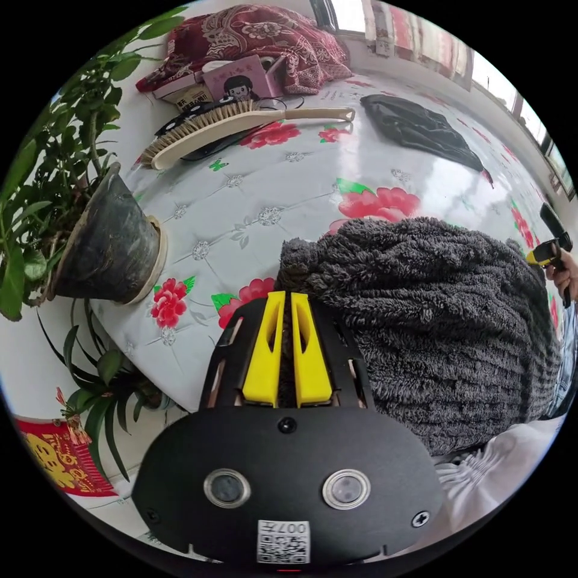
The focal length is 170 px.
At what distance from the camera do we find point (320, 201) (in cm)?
23.6

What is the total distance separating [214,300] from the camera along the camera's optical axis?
22.6 centimetres

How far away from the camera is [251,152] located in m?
0.29

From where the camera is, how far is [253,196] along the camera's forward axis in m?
0.26

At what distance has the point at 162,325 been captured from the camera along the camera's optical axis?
0.23m

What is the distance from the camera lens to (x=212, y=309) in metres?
0.22

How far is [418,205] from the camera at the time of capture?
0.21 metres

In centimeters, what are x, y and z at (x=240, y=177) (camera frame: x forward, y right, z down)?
(27.4, -10.1, -22.4)

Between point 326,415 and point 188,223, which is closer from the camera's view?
point 326,415

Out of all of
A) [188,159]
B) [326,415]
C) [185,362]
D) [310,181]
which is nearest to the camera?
[326,415]

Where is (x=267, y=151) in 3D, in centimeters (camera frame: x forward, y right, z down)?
(28.3, -5.3, -30.0)

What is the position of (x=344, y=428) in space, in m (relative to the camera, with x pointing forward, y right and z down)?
(0.045, 0.017, 0.046)

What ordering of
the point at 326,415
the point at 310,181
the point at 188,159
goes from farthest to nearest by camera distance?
1. the point at 188,159
2. the point at 310,181
3. the point at 326,415

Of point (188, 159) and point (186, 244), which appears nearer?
point (186, 244)

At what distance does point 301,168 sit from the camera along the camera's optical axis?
0.26 metres

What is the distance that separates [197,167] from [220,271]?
0.32 meters

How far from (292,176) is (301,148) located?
0.10m

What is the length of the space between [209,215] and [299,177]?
0.17 meters

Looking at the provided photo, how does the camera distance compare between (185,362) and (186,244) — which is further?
(186,244)

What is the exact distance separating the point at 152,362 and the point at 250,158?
17.18 inches

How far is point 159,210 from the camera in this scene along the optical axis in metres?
0.30

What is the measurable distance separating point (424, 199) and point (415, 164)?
115mm

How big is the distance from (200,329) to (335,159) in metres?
0.37
